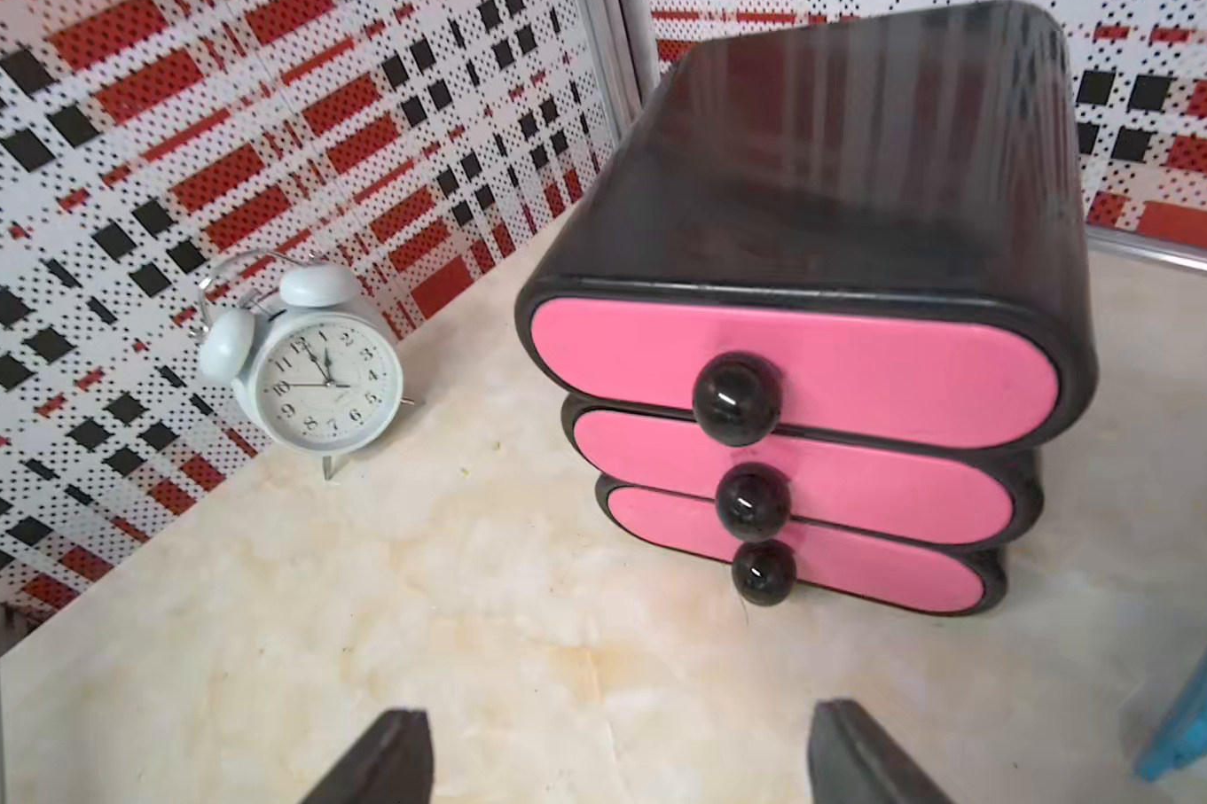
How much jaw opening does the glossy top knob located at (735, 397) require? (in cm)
2.9 cm

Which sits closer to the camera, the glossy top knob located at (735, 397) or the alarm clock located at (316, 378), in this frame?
The glossy top knob

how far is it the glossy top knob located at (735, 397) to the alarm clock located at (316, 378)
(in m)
0.346 m

